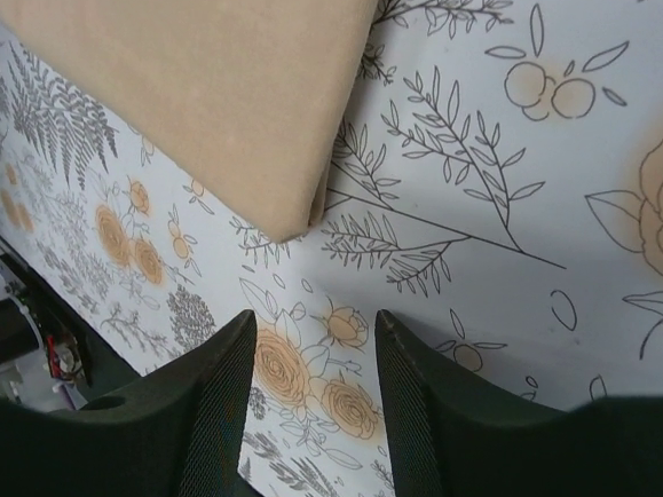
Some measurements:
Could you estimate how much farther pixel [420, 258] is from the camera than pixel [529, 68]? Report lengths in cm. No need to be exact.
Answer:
Roughly 3 cm farther from the camera.
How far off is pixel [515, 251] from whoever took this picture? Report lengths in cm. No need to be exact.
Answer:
12 cm or so.
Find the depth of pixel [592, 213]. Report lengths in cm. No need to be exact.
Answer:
Roughly 10 cm from the viewpoint.
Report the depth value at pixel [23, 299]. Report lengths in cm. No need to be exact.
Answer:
Somewhere near 44 cm.
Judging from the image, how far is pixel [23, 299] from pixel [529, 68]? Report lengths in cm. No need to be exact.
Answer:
Approximately 50 cm.
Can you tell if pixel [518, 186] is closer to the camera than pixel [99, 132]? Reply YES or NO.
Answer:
YES.
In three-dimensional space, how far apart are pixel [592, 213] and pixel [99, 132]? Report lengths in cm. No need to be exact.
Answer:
My estimate is 24 cm.
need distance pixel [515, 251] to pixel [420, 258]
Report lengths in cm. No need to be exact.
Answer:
3 cm
